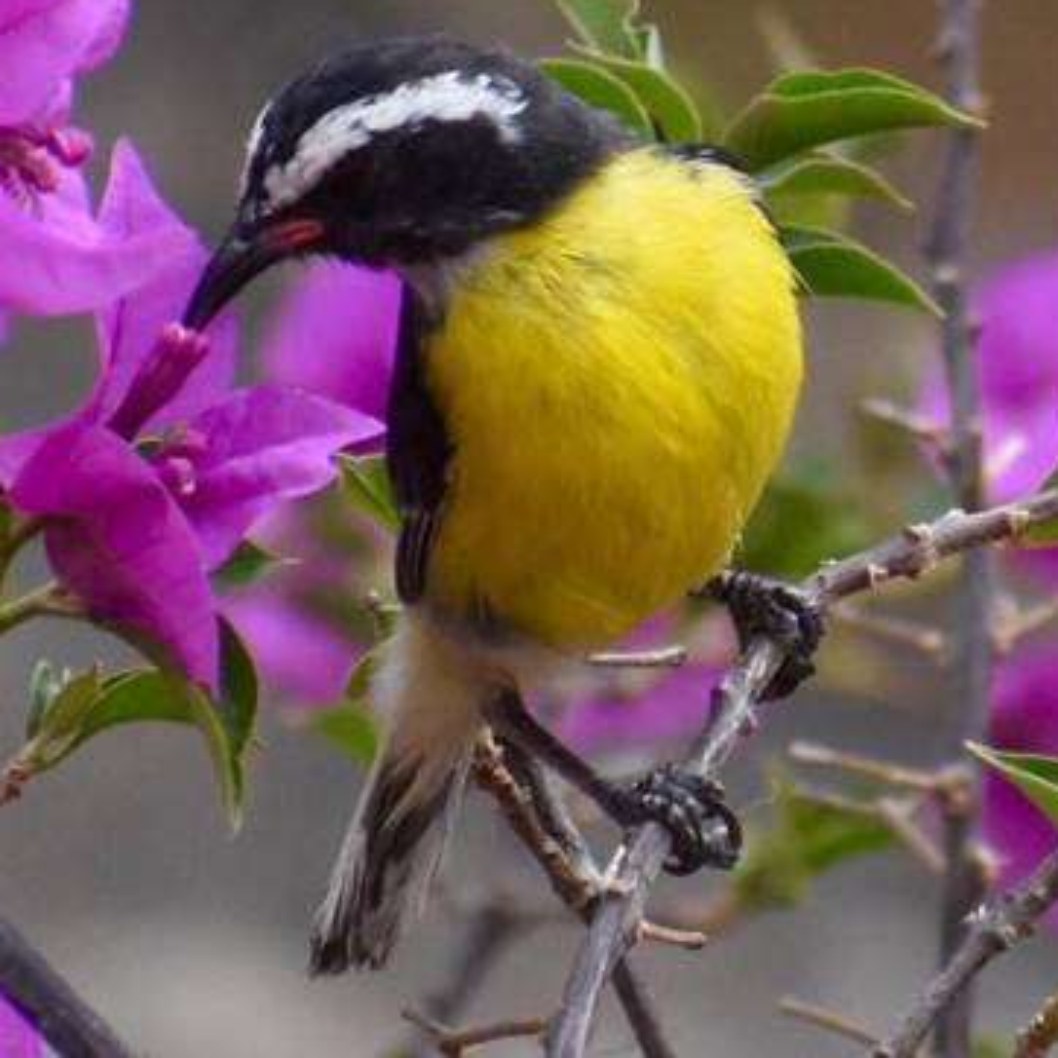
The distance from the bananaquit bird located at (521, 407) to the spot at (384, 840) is 4.5 centimeters.
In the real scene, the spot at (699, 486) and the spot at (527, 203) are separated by 3.4 centimeters, point to point.
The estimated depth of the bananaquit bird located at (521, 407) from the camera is 47.6 centimeters.
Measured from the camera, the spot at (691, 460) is 47.4 centimeters away.
